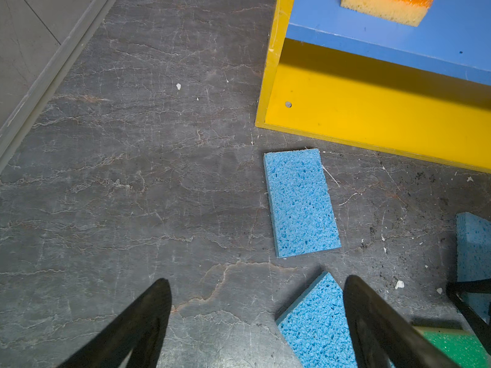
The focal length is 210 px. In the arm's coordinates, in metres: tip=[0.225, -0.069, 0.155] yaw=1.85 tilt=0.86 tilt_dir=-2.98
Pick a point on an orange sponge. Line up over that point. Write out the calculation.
Orange sponge: at (404, 14)
Spot straight below the gripper: (238, 276)
Offset right in the image ≈ 0.124 m
Offset up in the image ≈ 0.188 m
Image right, in the arm's axes = (cos(yaw), sin(yaw)) = (cos(1.85), sin(1.85)) = (-0.276, 0.961)
Image up, in the arm's axes = (-sin(yaw), cos(yaw)) = (-0.961, -0.276)
Move = offset right × image right + offset up × image up = 0.124 × (-0.276, 0.961) + 0.188 × (-0.961, -0.276) = (-0.215, 0.067) m
Goal = tip + move = (0.225, -0.069) + (-0.215, 0.067) = (0.010, -0.002) m
Distance to move = √((-0.215)² + 0.067²) = 0.225 m
Lined up already (within 0.02 m)? 0.225 ≥ 0.02, so no
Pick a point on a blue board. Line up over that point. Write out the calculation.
Blue board: at (482, 41)
Spot straight below the gripper: (238, 276)
Offset right in the image ≈ 0.202 m
Offset up in the image ≈ 0.180 m
Image right, in the arm's axes = (cos(yaw), sin(yaw)) = (cos(1.85), sin(1.85)) = (-0.276, 0.961)
Image up, in the arm's axes = (-sin(yaw), cos(yaw)) = (-0.961, -0.276)
Move = offset right × image right + offset up × image up = 0.202 × (-0.276, 0.961) + 0.180 × (-0.961, -0.276) = (-0.229, 0.144) m
Goal = tip + move = (0.225, -0.069) + (-0.229, 0.144) = (-0.004, 0.075) m
Distance to move = √((-0.229)² + 0.144²) = 0.271 m
Lined up already (within 0.02 m)? 0.271 ≥ 0.02, so no
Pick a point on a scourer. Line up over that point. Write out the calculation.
Scourer: at (302, 216)
Spot straight below the gripper: (238, 276)
Offset right in the image ≈ 0.075 m
Offset up in the image ≈ 0.061 m
Image right, in the arm's axes = (cos(yaw), sin(yaw)) = (cos(1.85), sin(1.85)) = (-0.276, 0.961)
Image up, in the arm's axes = (-sin(yaw), cos(yaw)) = (-0.961, -0.276)
Move = offset right × image right + offset up × image up = 0.075 × (-0.276, 0.961) + 0.061 × (-0.961, -0.276) = (-0.079, 0.055) m
Goal = tip + move = (0.225, -0.069) + (-0.079, 0.055) = (0.146, -0.014) m
Distance to move = √((-0.079)² + 0.055²) = 0.096 m
Lined up already (within 0.02 m)? 0.096 ≥ 0.02, so no
